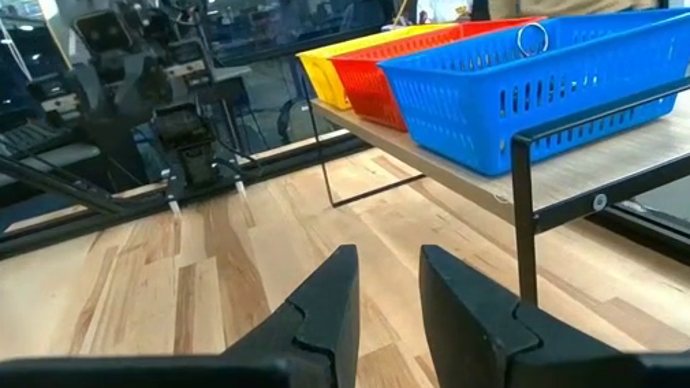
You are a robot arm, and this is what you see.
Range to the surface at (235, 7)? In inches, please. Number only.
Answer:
133.9
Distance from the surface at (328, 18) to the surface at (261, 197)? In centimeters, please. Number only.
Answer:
317.8
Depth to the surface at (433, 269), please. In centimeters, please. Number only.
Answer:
9.0
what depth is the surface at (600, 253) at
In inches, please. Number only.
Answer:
15.1
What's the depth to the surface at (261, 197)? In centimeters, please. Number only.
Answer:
68.8
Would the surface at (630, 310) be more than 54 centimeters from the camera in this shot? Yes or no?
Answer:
No
